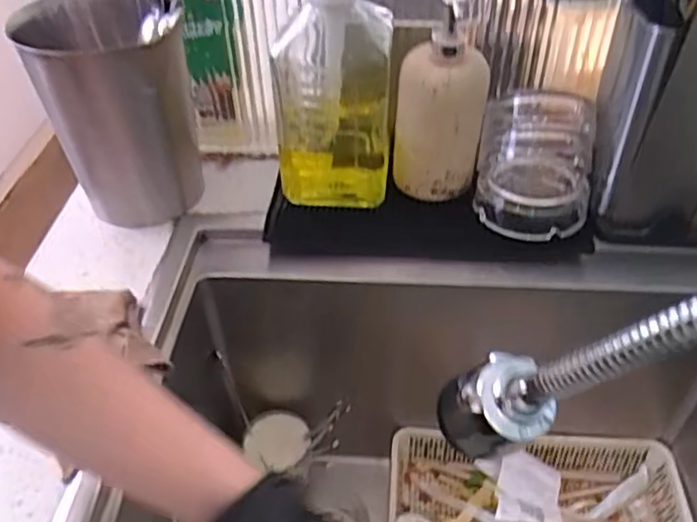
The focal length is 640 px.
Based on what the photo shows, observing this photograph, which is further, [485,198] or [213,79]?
[213,79]

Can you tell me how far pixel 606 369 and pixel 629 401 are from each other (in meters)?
0.472

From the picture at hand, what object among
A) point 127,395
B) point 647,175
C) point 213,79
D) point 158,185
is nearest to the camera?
point 127,395

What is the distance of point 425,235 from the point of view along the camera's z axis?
23.82 inches

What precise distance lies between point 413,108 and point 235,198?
20.2cm

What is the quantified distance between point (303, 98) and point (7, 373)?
0.325 m

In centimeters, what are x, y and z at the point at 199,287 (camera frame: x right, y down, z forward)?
(-13.7, 2.5, 58.6)

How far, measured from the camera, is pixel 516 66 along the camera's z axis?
2.355 ft

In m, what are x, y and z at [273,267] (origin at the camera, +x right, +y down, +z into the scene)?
(-0.069, 0.007, 0.587)

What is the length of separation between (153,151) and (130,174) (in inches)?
1.20

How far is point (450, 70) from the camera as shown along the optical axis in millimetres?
561

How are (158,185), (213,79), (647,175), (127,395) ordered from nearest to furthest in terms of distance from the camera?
(127,395) → (647,175) → (158,185) → (213,79)

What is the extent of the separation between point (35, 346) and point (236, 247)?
0.993 ft

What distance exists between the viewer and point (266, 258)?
1.956 feet

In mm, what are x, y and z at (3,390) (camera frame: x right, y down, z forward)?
(-180, 67, 329)

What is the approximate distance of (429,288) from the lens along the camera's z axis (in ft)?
1.892

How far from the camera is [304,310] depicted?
24.24 inches

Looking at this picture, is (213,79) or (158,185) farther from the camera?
(213,79)

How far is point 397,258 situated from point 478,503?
290mm

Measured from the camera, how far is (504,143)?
59.1cm

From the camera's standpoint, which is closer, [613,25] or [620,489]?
[613,25]

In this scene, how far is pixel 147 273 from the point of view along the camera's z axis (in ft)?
1.908

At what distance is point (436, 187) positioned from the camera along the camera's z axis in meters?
0.616
